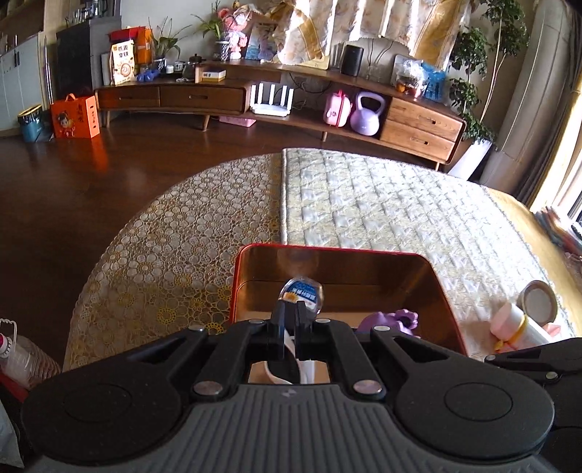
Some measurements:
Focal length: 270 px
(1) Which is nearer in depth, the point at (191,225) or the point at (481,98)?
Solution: the point at (191,225)
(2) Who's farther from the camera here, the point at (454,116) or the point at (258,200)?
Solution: the point at (454,116)
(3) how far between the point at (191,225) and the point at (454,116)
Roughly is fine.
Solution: 6 feet
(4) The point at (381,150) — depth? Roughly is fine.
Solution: 5 feet
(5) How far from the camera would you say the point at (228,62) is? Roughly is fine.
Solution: 4 feet
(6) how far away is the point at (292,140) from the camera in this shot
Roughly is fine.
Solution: 5 feet
